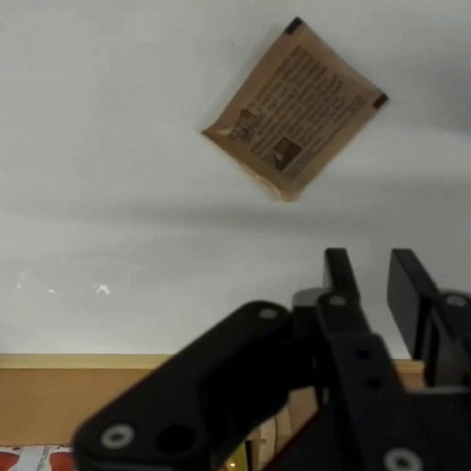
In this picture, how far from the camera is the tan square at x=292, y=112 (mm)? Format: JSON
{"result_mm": 191}
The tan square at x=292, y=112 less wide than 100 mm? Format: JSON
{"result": true}
